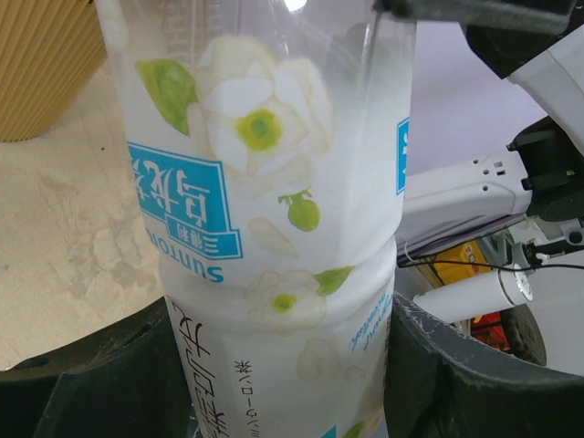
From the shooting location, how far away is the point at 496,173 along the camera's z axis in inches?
15.56

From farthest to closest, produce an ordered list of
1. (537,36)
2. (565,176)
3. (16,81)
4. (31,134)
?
(31,134)
(565,176)
(16,81)
(537,36)

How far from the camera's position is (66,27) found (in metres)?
0.27

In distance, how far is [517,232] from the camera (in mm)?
1254

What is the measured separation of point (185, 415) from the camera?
11.6 cm

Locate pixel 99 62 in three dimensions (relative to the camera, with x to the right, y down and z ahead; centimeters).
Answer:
(-16.1, -13.1, 33.6)

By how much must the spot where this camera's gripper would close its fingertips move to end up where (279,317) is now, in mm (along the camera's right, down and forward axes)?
(-2, -5, -66)

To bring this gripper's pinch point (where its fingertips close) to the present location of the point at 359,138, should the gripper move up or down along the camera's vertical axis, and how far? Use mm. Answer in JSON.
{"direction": "up", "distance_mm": 40}

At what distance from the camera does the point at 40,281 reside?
1.155 ft

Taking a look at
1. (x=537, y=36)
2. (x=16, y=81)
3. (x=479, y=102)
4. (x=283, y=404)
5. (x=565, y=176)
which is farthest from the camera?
(x=479, y=102)

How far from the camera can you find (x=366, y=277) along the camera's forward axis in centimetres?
8.6

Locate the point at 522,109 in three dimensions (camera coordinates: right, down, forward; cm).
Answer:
(37.6, -17.7, 62.0)

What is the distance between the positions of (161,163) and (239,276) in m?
0.03

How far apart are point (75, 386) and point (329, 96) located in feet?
0.21

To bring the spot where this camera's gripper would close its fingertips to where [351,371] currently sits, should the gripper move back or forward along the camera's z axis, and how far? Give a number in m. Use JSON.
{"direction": "back", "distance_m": 0.052}

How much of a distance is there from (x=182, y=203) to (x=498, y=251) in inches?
52.63

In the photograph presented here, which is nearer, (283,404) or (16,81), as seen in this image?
(283,404)

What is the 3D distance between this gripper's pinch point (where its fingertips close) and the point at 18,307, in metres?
0.30

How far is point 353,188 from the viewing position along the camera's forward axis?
0.249 feet

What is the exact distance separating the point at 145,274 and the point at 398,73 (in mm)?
400

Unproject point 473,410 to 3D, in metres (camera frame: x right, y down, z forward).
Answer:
(0.028, 0.030, 0.059)

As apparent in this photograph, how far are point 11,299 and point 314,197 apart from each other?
0.36 meters

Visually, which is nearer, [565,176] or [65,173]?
[565,176]

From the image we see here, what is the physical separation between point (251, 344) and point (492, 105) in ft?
2.21

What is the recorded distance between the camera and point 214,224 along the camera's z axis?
73 millimetres

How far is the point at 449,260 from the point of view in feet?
2.75

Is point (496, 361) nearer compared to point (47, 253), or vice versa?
point (496, 361)
